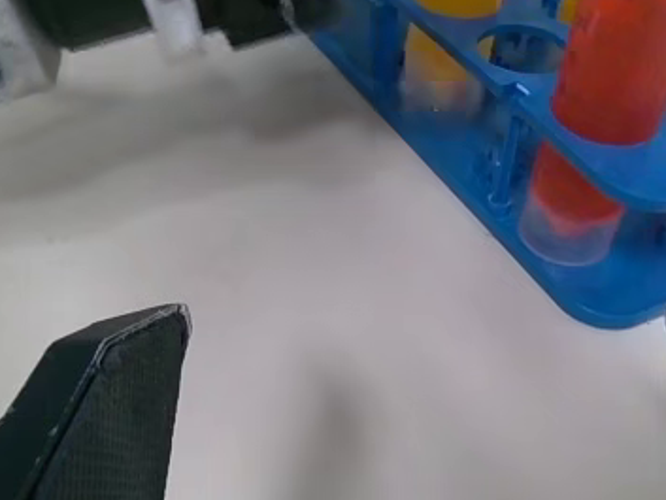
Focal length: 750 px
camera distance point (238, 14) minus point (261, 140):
-6.7 cm
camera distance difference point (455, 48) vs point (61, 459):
14.8 cm
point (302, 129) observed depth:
25.7 cm
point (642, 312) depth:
19.4 cm
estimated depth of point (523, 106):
19.4 cm
